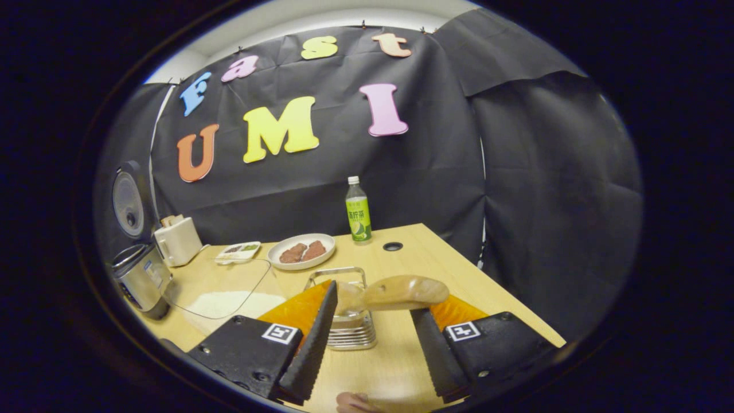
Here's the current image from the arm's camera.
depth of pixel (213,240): 0.652 m
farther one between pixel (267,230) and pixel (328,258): pixel (267,230)
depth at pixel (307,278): 0.369 m
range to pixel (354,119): 0.672 m
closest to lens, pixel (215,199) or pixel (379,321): pixel (379,321)
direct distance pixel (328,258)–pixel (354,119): 0.601 m
